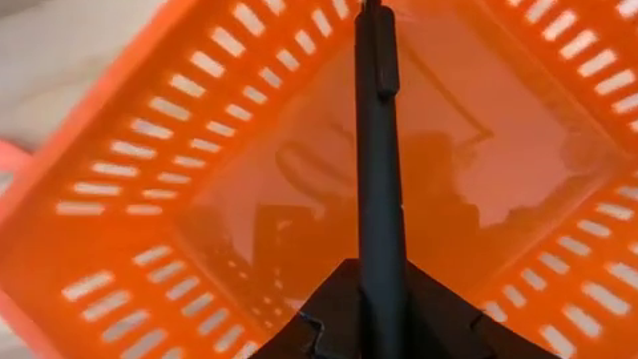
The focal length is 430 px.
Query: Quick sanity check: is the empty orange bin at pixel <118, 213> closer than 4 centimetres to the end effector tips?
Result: no
